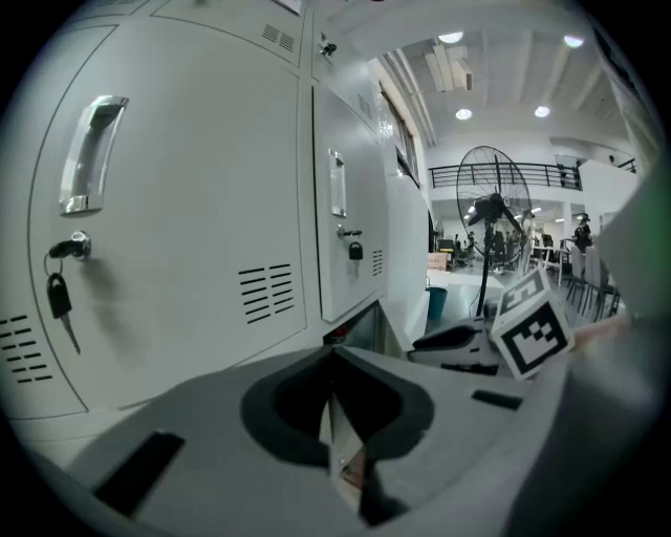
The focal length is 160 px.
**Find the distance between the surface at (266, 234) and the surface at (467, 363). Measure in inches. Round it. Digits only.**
11

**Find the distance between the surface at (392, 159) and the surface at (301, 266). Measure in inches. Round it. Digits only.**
32

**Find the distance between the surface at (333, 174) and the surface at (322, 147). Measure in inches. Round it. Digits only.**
2

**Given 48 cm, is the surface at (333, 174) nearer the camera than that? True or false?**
true

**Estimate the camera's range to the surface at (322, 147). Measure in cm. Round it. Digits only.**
21

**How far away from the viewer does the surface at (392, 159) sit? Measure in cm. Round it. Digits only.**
68

